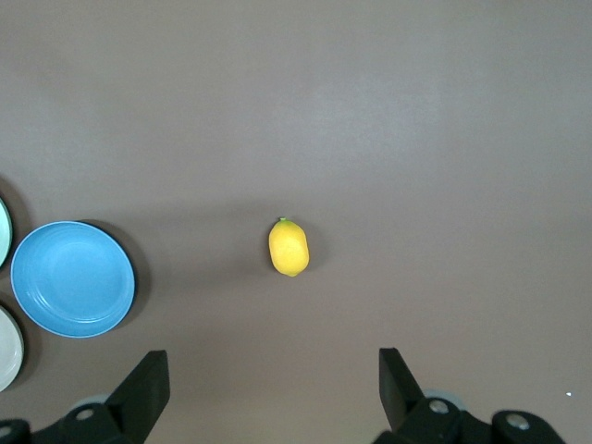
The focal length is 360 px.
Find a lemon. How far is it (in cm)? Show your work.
Position in the image: (289, 247)
Edge pixels: (289, 220), (289, 276)
Apparent size = 276 - 220 = 56 px
Actual size ≈ 8.5 cm
Depth = focal length · actual size / apparent size = 360 · 8.5 / 56 = 54.6 cm
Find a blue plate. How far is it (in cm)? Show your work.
Position in the image: (70, 273)
Edge pixels: (12, 279), (133, 279)
Apparent size = 133 - 12 = 121 px
Actual size ≈ 19.1 cm
Depth = focal length · actual size / apparent size = 360 · 19.1 / 121 = 56.8 cm
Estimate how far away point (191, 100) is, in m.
0.554
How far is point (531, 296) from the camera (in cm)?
61.1
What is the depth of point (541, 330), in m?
0.621
